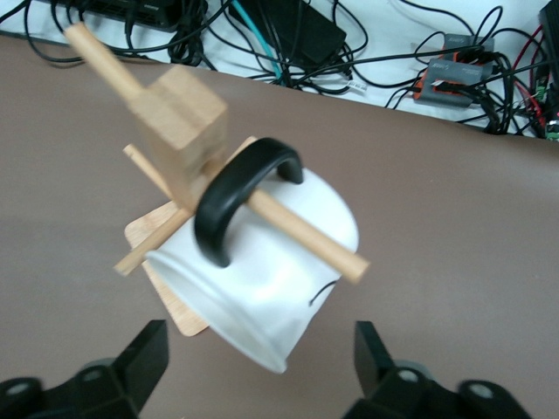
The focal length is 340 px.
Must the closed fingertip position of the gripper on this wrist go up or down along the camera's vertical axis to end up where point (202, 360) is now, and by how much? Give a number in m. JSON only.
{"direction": "down", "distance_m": 0.116}

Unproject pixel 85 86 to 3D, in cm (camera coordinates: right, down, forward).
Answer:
(-27.9, -17.9, 47.4)

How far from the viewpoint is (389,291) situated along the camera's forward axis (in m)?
0.47

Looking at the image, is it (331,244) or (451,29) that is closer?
(331,244)

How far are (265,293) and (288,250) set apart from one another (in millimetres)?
23

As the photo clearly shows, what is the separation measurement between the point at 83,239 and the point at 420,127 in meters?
0.52

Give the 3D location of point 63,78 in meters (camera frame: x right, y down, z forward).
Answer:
(-0.308, -0.190, 0.472)

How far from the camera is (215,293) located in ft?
0.49

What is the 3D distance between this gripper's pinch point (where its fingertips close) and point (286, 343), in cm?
1.2

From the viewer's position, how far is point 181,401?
15.50 inches

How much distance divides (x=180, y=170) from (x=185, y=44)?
17.92 inches

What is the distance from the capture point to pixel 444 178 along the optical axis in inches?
20.91

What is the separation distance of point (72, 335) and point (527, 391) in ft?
1.96

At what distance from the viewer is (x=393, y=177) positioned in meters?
0.52

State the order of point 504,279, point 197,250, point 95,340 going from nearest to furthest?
1. point 197,250
2. point 95,340
3. point 504,279

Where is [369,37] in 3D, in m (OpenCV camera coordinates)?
(0.154, -0.309, 0.590)

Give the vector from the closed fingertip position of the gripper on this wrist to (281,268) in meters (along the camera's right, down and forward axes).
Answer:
(0.010, -0.037, -0.006)

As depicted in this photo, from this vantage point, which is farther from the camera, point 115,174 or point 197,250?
point 115,174

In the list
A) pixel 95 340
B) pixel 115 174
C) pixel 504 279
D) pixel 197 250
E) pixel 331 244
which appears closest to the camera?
pixel 331 244

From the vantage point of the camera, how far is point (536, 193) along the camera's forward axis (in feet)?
1.81

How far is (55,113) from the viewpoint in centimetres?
45.8

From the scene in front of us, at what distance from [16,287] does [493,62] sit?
2.606 ft

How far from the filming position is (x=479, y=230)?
51.8cm

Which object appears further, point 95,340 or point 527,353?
point 527,353

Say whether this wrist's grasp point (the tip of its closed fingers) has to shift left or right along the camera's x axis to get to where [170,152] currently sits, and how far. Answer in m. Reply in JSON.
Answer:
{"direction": "left", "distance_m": 0.031}

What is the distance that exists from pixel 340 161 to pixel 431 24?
1.139 feet

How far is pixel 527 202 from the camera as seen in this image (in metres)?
0.55
